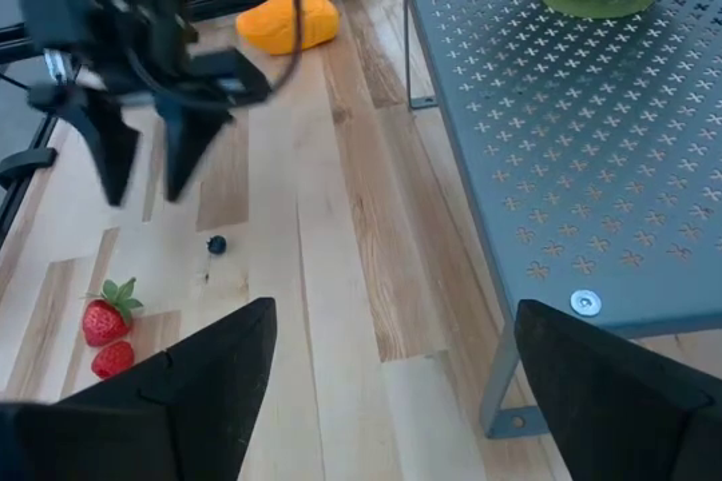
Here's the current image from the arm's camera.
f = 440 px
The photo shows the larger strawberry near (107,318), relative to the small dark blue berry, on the left.
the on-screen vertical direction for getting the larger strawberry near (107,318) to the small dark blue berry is up
